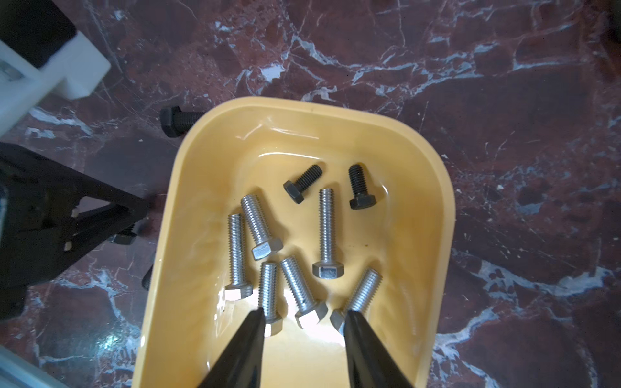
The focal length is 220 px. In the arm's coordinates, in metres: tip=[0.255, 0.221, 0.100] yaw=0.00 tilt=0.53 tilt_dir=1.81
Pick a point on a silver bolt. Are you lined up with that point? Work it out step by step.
Silver bolt: at (268, 244)
Going straight down, the gripper lands at: (317, 272)
Offset right in the image ≈ -0.037 m
Offset up in the image ≈ 0.019 m
Image right, in the arm's axes = (cos(yaw), sin(yaw)) = (cos(0.00), sin(0.00)) = (1.000, 0.000)
Image up, in the arm's axes = (-sin(yaw), cos(yaw)) = (0.000, 1.000)
Move = offset right · image right + offset up · image up = -0.037 · (1.000, 0.000) + 0.019 · (0.000, 1.000) = (-0.037, 0.019) m
Target = tip + move = (0.255, 0.221) + (-0.037, 0.019) = (0.218, 0.240) m
Distance to move = √((-0.037)² + 0.019²) = 0.042 m
Lined up (within 0.02 m)? 0.042 ≥ 0.02, so no
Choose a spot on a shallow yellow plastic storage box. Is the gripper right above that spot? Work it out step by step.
Shallow yellow plastic storage box: at (255, 142)
Going straight down, the gripper lands at: (317, 272)
Offset right in the image ≈ -0.051 m
Offset up in the image ≈ 0.095 m
Image right, in the arm's axes = (cos(yaw), sin(yaw)) = (cos(0.00), sin(0.00)) = (1.000, 0.000)
Image up, in the arm's axes = (-sin(yaw), cos(yaw)) = (0.000, 1.000)
Move = offset right · image right + offset up · image up = -0.051 · (1.000, 0.000) + 0.095 · (0.000, 1.000) = (-0.051, 0.095) m
Target = tip + move = (0.255, 0.221) + (-0.051, 0.095) = (0.204, 0.316) m
Distance to move = √((-0.051)² + 0.095²) = 0.108 m
Lined up (within 0.02 m)? 0.108 ≥ 0.02, so no
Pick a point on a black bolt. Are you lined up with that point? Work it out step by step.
Black bolt: at (294, 189)
Going straight down, the gripper lands at: (317, 272)
Offset right in the image ≈ -0.019 m
Offset up in the image ≈ 0.059 m
Image right, in the arm's axes = (cos(yaw), sin(yaw)) = (cos(0.00), sin(0.00)) = (1.000, 0.000)
Image up, in the arm's axes = (-sin(yaw), cos(yaw)) = (0.000, 1.000)
Move = offset right · image right + offset up · image up = -0.019 · (1.000, 0.000) + 0.059 · (0.000, 1.000) = (-0.019, 0.059) m
Target = tip + move = (0.255, 0.221) + (-0.019, 0.059) = (0.236, 0.280) m
Distance to move = √((-0.019)² + 0.059²) = 0.062 m
Lined up (within 0.02 m)? 0.062 ≥ 0.02, so no
